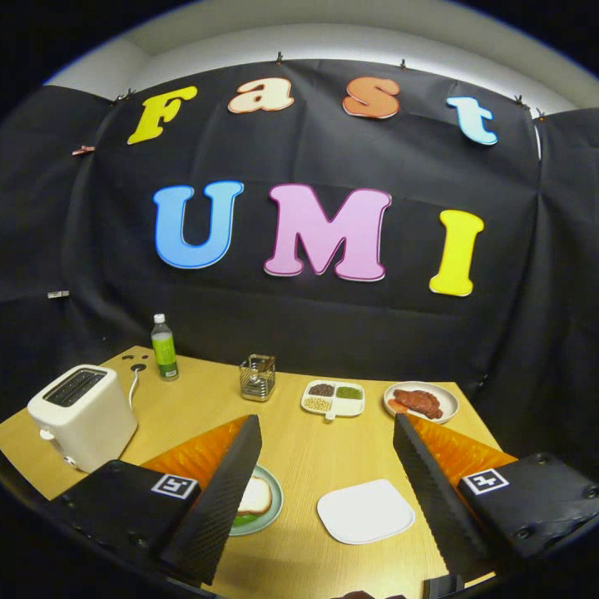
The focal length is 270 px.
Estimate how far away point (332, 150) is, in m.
0.697
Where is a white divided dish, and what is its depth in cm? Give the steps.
Position in the image: (345, 406)
Edge pixels: (301, 398), (364, 403)
Apparent size = √((364 − 301)² + (403 − 398)²) = 63 px
Actual size ≈ 16.0 cm
Distance from the camera = focal length × actual size ÷ apparent size = 270 × 16.0 ÷ 63 = 68.6 cm
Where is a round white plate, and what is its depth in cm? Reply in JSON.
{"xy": [412, 385], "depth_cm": 72.4}
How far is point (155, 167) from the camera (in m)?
0.713
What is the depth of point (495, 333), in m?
0.831
